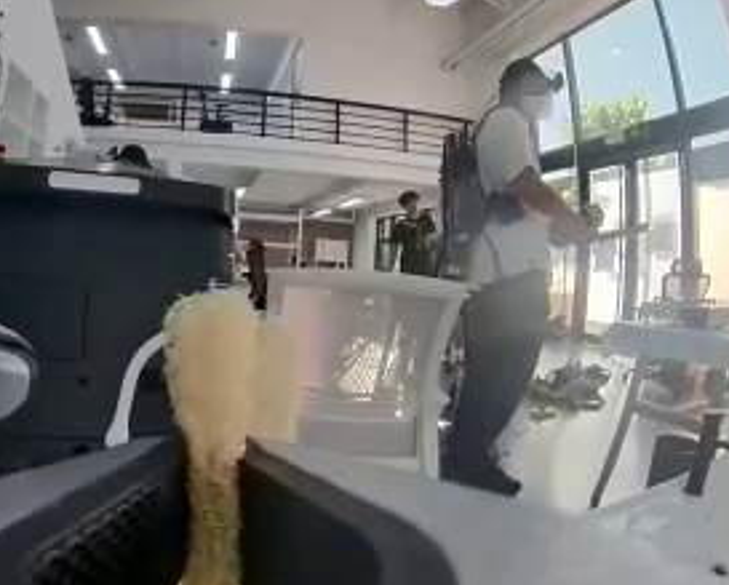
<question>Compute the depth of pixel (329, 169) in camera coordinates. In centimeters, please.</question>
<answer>619.5 centimeters</answer>
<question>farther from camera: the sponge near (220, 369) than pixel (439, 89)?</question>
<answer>no</answer>
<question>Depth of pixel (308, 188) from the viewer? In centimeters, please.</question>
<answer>660.6 centimeters</answer>
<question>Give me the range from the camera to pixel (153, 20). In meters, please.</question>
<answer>4.407 meters</answer>
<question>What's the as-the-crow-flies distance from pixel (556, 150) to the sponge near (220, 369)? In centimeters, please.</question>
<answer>698.5 centimeters</answer>
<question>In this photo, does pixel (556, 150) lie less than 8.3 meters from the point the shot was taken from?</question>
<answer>yes</answer>
